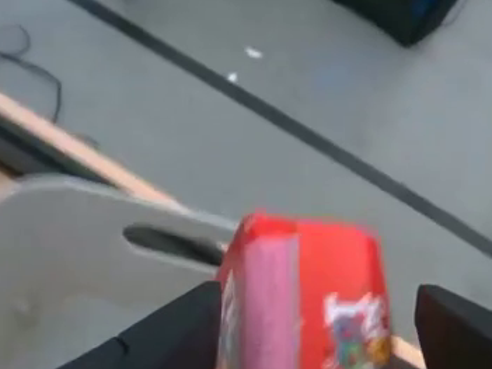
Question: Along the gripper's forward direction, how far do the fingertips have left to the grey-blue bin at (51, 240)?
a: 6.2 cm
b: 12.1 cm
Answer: a

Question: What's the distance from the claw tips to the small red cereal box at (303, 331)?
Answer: 1.3 cm.

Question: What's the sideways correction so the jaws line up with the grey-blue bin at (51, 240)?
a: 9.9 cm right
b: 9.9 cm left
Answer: b

